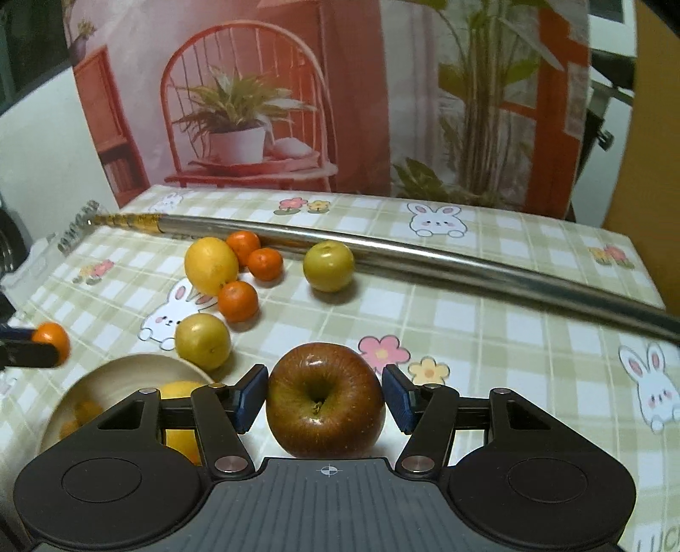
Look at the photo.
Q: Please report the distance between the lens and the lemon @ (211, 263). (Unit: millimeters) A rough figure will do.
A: 283 mm
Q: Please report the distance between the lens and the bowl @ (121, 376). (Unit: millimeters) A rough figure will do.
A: 228 mm
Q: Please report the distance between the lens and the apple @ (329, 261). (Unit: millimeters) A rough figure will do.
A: 273 mm
